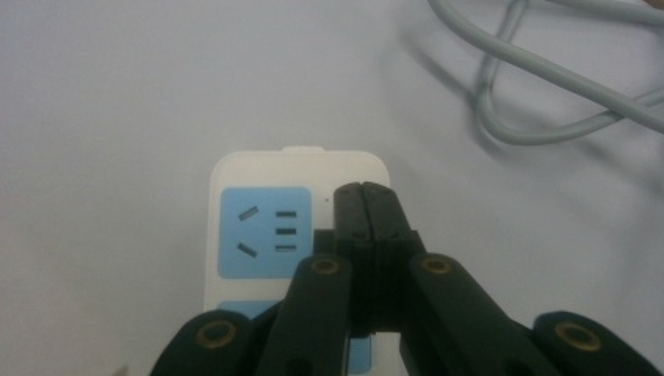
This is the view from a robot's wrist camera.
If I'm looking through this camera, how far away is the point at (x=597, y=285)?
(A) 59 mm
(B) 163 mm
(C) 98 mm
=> B
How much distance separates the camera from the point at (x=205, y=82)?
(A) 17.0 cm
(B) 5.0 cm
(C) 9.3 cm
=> A
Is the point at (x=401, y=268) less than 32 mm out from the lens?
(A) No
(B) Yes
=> A
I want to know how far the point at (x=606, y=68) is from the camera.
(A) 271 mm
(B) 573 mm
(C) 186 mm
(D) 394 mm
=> C
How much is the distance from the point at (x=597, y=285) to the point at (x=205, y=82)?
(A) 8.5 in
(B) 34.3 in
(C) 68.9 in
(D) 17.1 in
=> A
